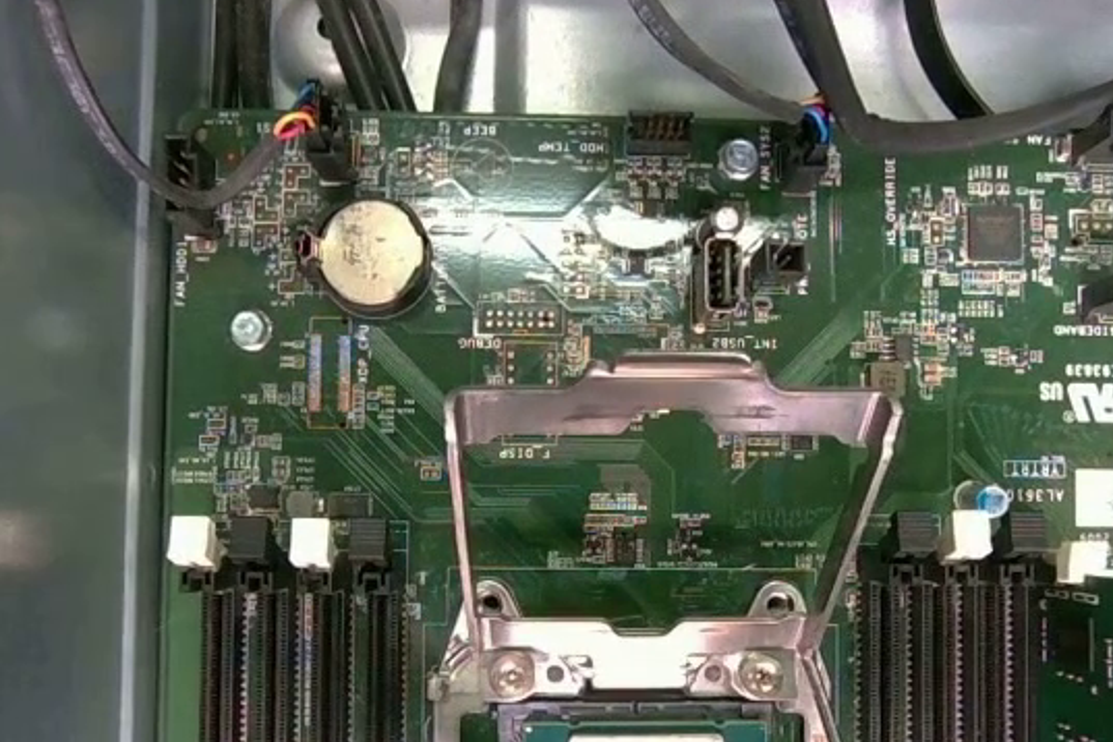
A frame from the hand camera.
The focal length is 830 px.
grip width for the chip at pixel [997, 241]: 1.1 centimeters.
